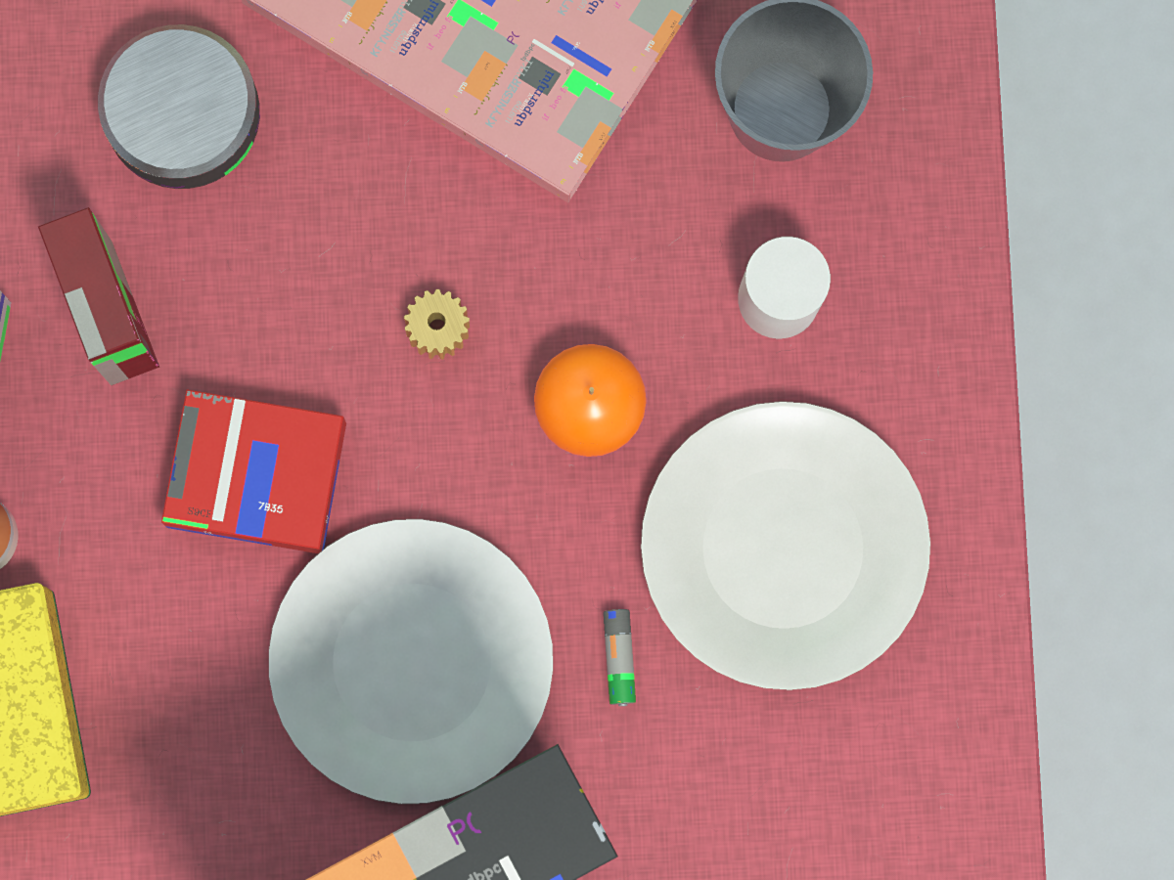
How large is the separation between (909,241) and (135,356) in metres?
0.42

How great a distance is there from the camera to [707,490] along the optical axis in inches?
62.86

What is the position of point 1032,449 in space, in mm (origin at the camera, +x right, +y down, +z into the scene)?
(335, 7, 2225)

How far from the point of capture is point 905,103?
1637 mm

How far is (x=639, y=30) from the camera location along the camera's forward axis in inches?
63.71

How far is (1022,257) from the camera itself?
2245 millimetres

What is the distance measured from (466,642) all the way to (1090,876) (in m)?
0.77

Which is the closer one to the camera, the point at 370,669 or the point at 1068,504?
the point at 370,669

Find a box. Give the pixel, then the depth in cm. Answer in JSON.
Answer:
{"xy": [98, 296], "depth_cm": 152.3}

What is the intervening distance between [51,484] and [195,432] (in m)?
0.09

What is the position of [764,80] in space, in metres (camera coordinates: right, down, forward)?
(0.098, -0.198, 1.633)

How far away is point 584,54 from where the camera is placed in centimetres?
161.6

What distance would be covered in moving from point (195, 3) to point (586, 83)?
0.22 m

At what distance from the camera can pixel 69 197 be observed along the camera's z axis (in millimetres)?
1620

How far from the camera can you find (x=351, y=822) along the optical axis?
1576 millimetres

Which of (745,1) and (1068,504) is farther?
(1068,504)

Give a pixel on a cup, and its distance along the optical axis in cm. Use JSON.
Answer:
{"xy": [792, 77], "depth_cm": 163.3}

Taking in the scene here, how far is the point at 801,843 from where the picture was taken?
1.58m
